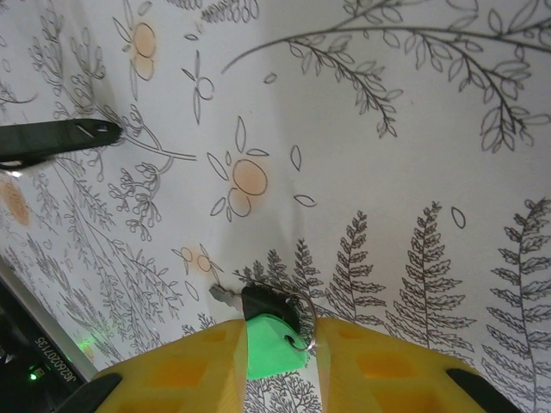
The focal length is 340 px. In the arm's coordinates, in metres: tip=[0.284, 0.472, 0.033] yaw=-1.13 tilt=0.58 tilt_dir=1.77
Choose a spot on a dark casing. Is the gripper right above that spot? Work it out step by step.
Dark casing: at (26, 354)
Going straight down, the gripper lands at: (309, 304)
Error right in the image ~ -0.224 m
Error up in the image ~ -0.113 m
Image right, in the arm's axes = (cos(yaw), sin(yaw)) = (cos(-1.13), sin(-1.13)) = (0.427, -0.904)
Image up, in the arm's axes = (-sin(yaw), cos(yaw)) = (0.904, 0.427)
Move = error right * image right + error up * image up = -0.224 * (0.427, -0.904) + (-0.113) * (0.904, 0.427) = (-0.198, 0.154) m
Target = tip + move = (0.284, 0.472) + (-0.198, 0.154) = (0.086, 0.626) m
Distance to move = sqrt((-0.198)**2 + 0.154**2) = 0.251 m
Lined up (within 0.02 m)? 0.251 >= 0.02, so no
